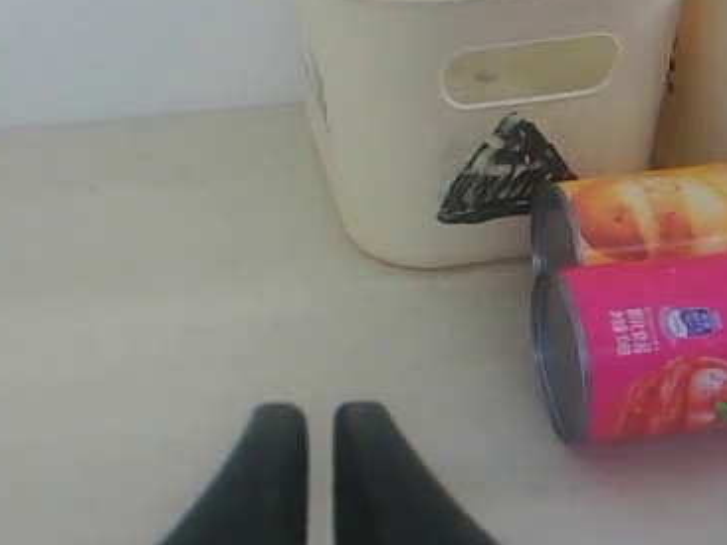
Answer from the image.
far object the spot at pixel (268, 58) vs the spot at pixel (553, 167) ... the spot at pixel (268, 58)
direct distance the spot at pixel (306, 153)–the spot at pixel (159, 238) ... 128 mm
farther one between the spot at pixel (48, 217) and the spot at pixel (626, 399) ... the spot at pixel (48, 217)
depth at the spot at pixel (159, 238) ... 534 mm
